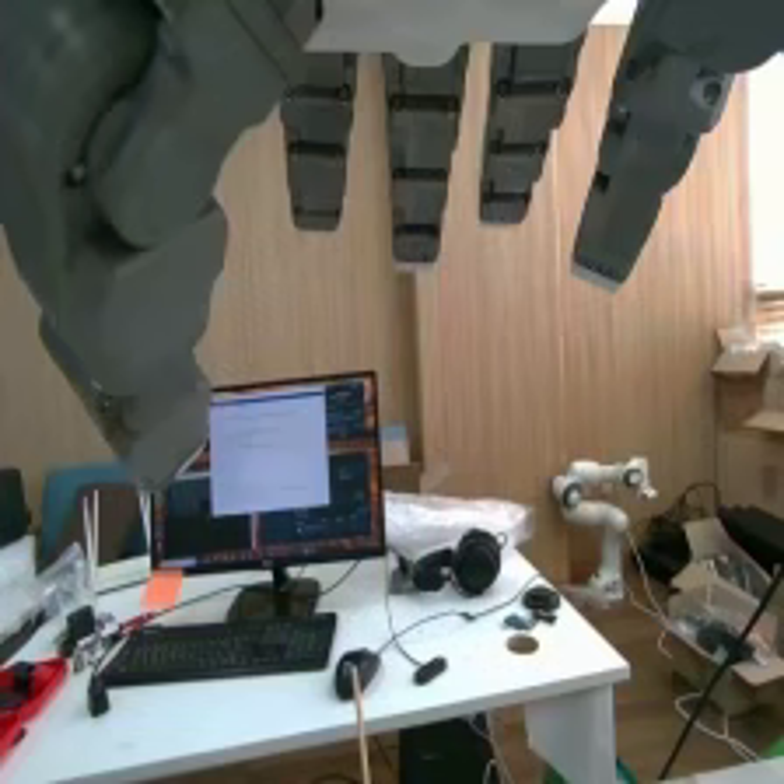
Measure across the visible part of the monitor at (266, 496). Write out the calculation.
True span ≈ 51.9 cm
Edges: (156, 503), (379, 490)
Span in pixels = √((379 − 156)² + (503 − 490)²) = 223 px
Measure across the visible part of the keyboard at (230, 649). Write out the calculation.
True span ≈ 43.8 cm
Edges: (112, 659), (332, 641)
Span in pixels = √((332 − 112)² + (659 − 641)²) = 221 px
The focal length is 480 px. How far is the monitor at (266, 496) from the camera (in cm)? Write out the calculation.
Distance from the camera = focal length × true span ÷ span in pixels = 480 × 51.9 ÷ 223 = 111.7 cm
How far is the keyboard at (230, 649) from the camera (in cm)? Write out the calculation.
Distance from the camera = focal length × true span ÷ span in pixels = 480 × 43.8 ÷ 221 = 95.1 cm
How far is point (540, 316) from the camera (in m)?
2.749
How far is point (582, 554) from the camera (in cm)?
289.9
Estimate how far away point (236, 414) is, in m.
1.118
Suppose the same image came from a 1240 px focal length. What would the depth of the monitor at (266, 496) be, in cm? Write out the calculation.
Distance from the camera = focal length × true span ÷ span in pixels = 1240 × 51.9 ÷ 223 = 288.6 cm
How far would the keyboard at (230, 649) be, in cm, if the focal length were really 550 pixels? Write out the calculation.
Distance from the camera = focal length × true span ÷ span in pixels = 550 × 43.8 ÷ 221 = 109.0 cm
